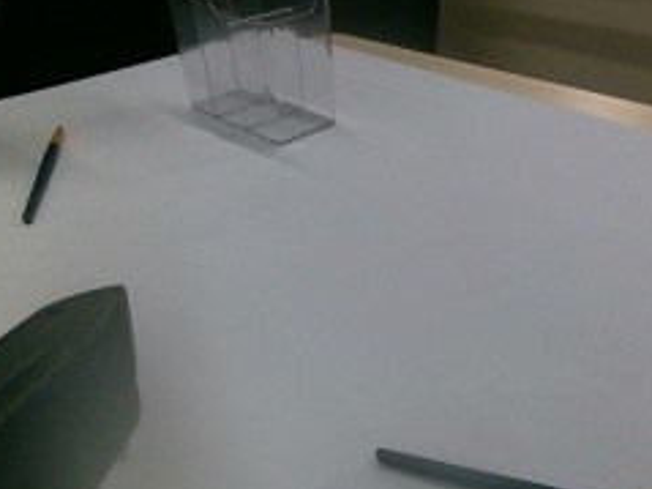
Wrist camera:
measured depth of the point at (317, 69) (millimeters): 430
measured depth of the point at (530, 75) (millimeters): 1473
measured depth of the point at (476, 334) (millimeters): 250
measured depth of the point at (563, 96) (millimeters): 516
